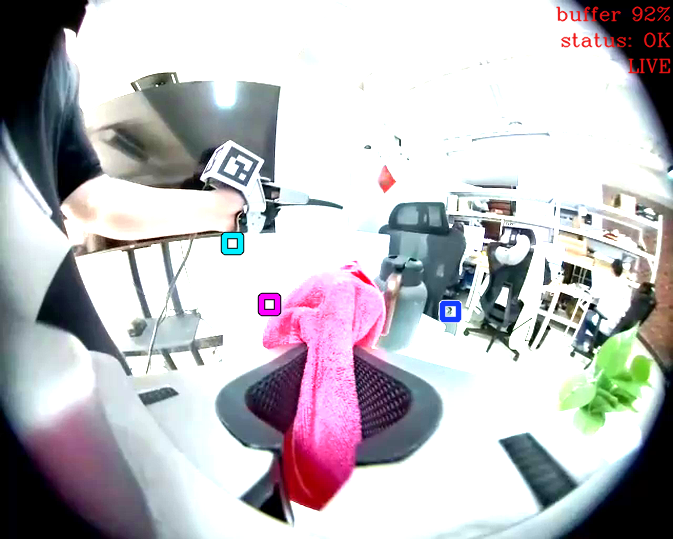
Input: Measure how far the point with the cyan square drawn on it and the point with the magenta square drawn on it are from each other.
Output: roughly 839 millimeters
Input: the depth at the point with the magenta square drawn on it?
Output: roughly 547 millimeters
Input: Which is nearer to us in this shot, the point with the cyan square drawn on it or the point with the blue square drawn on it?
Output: the point with the cyan square drawn on it
